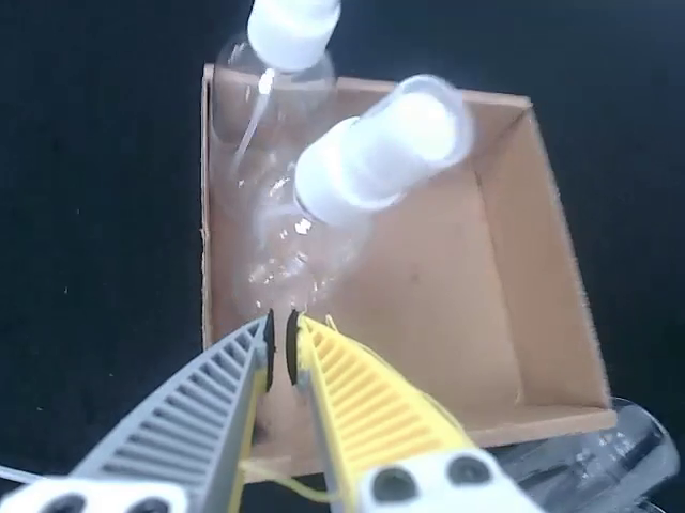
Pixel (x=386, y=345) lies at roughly 23.0 centimeters from the camera.
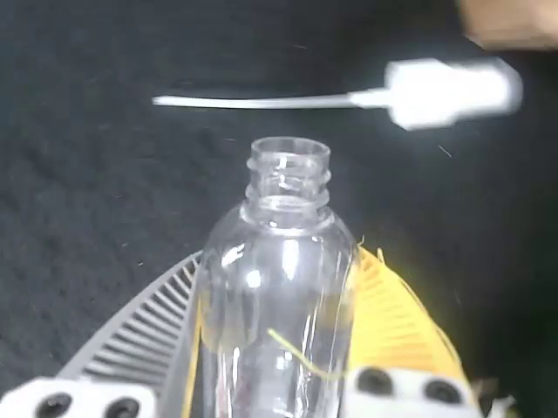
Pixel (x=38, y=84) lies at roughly 18.5 centimeters from the camera.
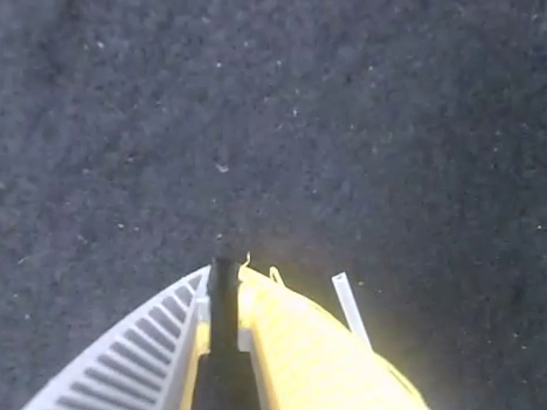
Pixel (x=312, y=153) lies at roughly 12.8 centimeters from the camera.
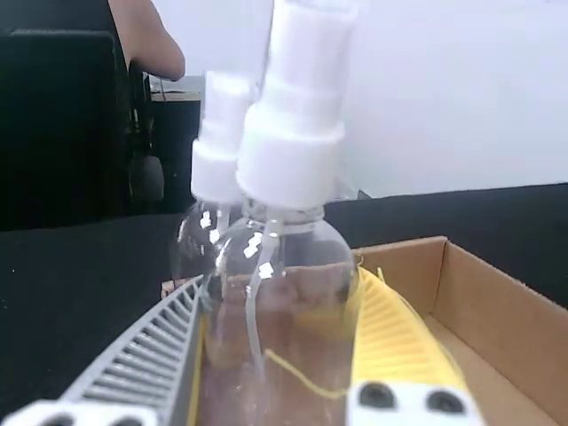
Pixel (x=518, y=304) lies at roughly 19.7 centimeters from the camera.
